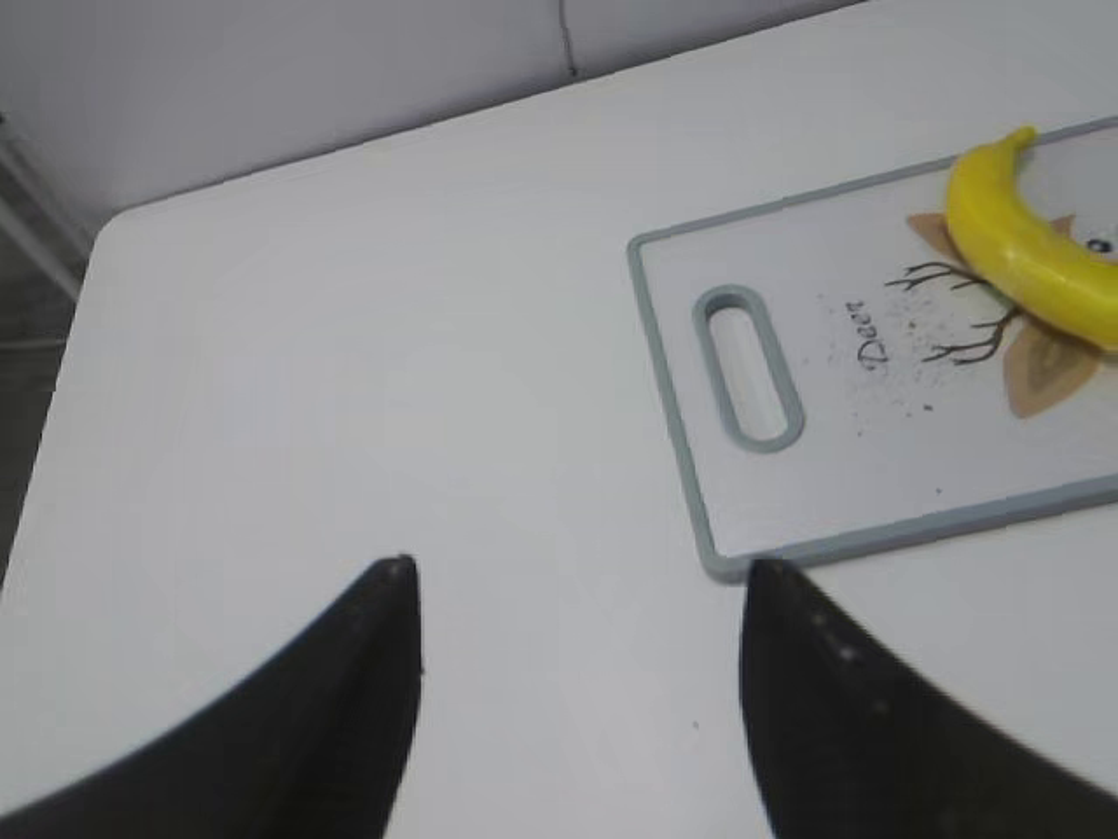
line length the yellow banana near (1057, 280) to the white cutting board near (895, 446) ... 10.9 cm
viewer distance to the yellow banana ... 41.1 cm
